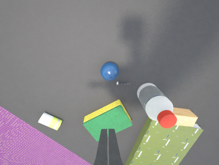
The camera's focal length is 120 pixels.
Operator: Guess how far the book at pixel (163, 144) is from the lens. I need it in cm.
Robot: 35.8cm.
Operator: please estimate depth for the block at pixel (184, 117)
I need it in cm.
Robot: 31.1cm.
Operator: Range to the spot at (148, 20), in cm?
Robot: 25.3cm.
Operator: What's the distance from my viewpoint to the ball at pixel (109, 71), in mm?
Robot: 249mm.
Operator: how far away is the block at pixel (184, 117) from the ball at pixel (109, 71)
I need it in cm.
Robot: 22.7cm.
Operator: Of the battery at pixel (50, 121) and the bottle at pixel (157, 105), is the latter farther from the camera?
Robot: No.
